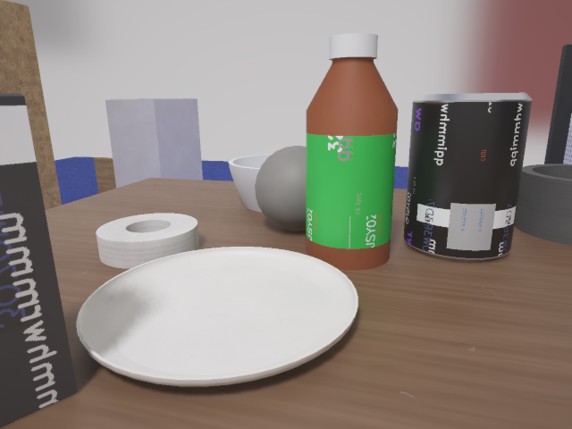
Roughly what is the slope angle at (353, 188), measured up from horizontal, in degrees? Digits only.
90
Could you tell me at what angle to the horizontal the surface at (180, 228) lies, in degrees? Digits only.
1
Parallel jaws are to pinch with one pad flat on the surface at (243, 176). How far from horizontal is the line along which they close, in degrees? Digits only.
13
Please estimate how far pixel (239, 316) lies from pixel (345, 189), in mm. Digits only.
101
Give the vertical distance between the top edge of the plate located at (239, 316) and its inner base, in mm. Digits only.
8
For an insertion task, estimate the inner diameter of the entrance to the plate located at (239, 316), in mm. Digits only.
136
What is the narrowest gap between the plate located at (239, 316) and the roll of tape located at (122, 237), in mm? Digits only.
12
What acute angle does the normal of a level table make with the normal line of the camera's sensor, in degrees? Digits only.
74
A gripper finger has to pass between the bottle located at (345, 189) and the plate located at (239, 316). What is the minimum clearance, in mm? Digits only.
13
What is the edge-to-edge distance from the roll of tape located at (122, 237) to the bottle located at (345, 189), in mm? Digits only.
81
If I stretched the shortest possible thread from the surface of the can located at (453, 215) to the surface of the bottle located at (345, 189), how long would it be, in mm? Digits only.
17
